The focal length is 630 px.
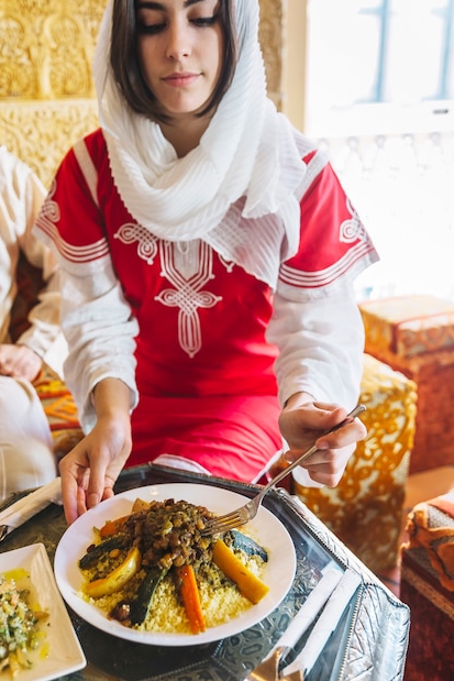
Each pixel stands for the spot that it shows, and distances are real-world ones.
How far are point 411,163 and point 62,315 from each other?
6.93 ft

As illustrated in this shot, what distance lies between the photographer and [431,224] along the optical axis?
3128mm

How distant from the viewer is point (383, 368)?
185 cm

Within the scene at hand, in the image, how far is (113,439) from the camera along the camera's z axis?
1142 mm

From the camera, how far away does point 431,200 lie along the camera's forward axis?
3058mm

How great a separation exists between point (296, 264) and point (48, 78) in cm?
133

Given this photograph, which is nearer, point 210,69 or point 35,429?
point 210,69

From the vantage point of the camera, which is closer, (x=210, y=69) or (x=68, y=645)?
(x=68, y=645)

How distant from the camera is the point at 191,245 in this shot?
136 cm

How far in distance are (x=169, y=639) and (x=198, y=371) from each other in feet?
2.49

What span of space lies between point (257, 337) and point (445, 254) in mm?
2081

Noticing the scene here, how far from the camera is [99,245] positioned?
55.7 inches

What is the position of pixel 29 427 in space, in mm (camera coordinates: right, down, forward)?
(-469, 206, 1501)

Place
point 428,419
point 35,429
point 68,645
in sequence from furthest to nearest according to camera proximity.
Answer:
point 428,419 > point 35,429 > point 68,645

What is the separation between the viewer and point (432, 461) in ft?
8.11

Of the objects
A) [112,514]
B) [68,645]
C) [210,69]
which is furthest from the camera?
[210,69]

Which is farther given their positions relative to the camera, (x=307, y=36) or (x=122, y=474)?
(x=307, y=36)

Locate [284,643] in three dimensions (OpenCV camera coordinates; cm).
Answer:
(7, 35, 74)

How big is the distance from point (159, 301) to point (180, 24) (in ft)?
1.81

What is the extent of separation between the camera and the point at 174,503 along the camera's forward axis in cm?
92

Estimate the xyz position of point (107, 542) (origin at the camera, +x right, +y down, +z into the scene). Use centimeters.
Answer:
(-17, 28, 88)

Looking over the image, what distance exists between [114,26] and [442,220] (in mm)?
2298

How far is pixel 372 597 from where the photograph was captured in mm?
844
